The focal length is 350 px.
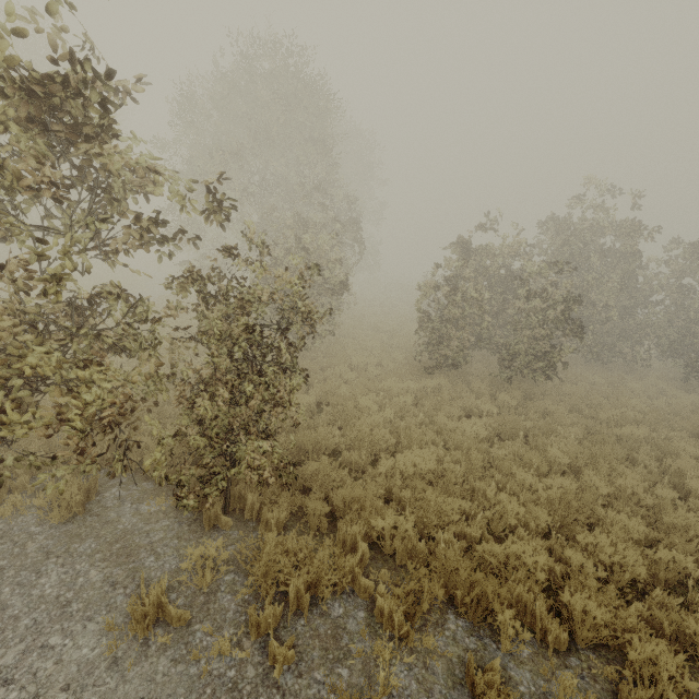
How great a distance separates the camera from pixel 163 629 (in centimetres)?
353

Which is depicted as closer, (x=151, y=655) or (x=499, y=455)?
(x=151, y=655)

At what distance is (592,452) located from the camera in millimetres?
8359

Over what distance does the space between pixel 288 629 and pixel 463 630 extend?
76.7 inches

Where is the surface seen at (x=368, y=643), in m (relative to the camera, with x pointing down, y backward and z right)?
(3.07, -3.65, 0.20)

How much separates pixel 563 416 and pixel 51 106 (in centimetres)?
1143

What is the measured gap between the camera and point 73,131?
10.8 feet

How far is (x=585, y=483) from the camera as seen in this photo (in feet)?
21.7

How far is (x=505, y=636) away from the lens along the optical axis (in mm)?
3705

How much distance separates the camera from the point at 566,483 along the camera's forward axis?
631 cm

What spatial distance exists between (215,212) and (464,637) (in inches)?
231

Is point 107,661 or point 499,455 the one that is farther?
point 499,455

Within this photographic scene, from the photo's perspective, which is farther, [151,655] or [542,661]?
[542,661]

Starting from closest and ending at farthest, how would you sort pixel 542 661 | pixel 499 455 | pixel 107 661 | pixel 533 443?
1. pixel 107 661
2. pixel 542 661
3. pixel 499 455
4. pixel 533 443

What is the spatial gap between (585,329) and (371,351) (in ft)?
31.3

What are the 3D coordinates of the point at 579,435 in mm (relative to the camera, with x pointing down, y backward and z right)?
(2204, -8984, 5910)

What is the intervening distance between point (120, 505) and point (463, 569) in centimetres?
474

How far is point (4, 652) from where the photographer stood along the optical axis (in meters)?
3.19

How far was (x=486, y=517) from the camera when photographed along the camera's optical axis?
5.77 metres

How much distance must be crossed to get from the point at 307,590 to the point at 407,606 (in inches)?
44.7

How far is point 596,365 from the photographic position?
1670 cm

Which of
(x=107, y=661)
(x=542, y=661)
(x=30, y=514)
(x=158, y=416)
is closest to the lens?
(x=107, y=661)

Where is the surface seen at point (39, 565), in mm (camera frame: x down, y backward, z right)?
(2478, -4016, -3558)
